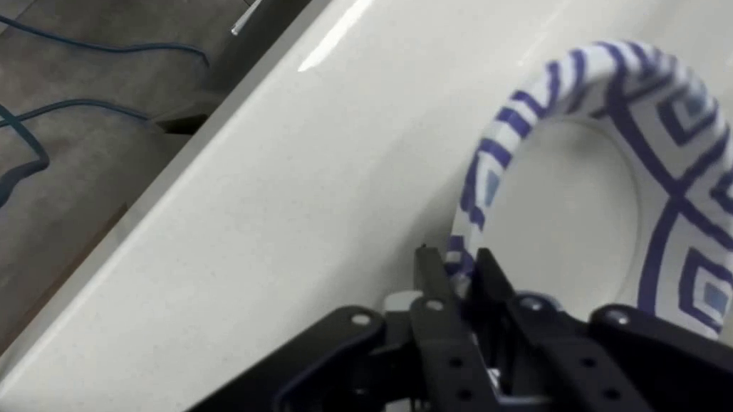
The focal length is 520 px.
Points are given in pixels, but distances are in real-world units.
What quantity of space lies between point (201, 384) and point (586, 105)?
17.2cm

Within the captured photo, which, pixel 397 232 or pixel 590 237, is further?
pixel 590 237

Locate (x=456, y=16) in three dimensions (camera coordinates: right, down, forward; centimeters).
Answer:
(3.2, -6.8, 18.8)

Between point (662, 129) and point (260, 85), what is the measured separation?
0.508 feet

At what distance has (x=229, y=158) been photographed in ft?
0.527

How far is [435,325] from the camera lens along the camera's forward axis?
11.8 centimetres

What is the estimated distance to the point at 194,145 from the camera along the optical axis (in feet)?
0.542

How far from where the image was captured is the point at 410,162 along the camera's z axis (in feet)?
0.617

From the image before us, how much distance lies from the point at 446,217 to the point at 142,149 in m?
0.842

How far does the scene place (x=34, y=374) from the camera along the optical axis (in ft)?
0.480

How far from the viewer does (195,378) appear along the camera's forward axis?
0.544ft

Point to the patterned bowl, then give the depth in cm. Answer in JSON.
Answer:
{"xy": [572, 193], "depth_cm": 22.4}

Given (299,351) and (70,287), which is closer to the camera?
(299,351)

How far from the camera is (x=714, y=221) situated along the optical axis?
0.209 m

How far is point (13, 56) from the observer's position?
820 mm

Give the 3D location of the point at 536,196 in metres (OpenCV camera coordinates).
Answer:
(0.070, -0.004, 0.216)

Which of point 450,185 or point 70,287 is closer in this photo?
point 70,287

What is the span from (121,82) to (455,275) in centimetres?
89.1
